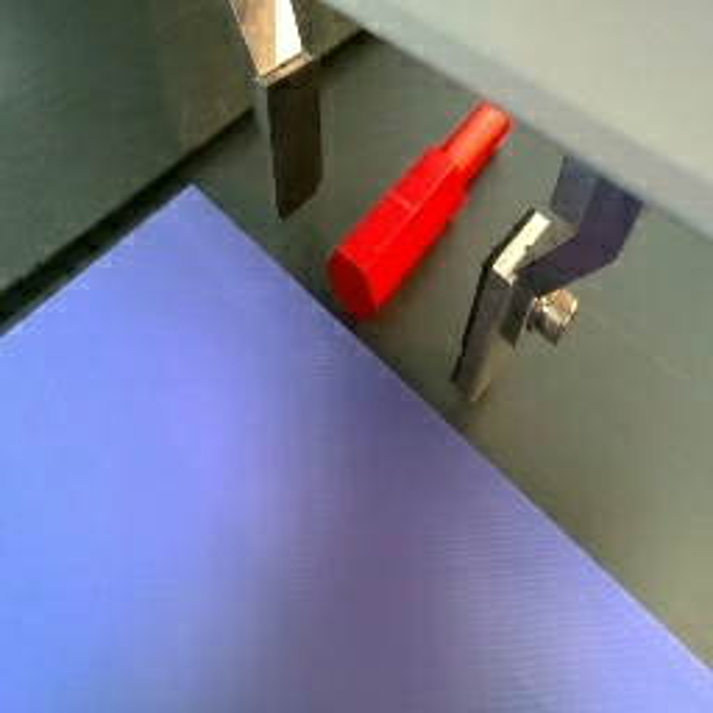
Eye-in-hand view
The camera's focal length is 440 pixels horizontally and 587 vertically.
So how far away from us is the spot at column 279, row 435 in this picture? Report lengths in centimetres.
7.3 centimetres
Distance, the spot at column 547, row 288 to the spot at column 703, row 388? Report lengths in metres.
0.079 metres
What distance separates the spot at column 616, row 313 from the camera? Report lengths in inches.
6.0 inches
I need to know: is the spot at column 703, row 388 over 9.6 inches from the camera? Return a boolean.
False
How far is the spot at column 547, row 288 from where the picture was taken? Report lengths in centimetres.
10.3 centimetres
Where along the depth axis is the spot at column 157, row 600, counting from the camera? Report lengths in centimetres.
6.2 centimetres
